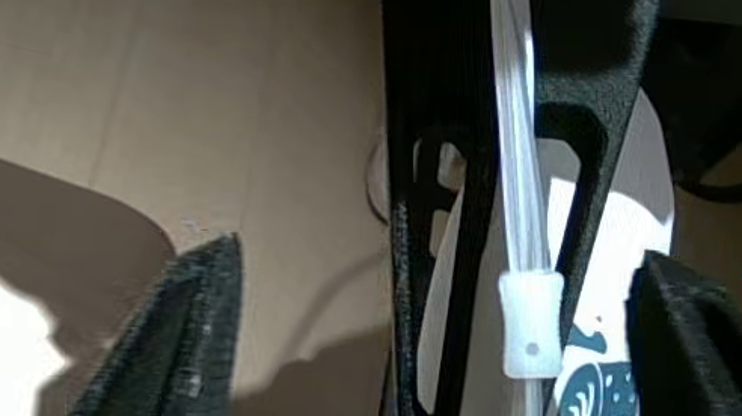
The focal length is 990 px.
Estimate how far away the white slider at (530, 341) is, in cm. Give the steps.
True span ≈ 1.2 cm
Endpoints: (530, 272), (530, 379)
Span in pixels = 379 − 272 = 107 px
Depth = focal length × true span / span in pixels = 990 × 1.2 / 107 = 11.1 cm
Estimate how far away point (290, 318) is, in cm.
120.9
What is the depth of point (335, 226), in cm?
129.6
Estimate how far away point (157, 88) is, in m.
1.283
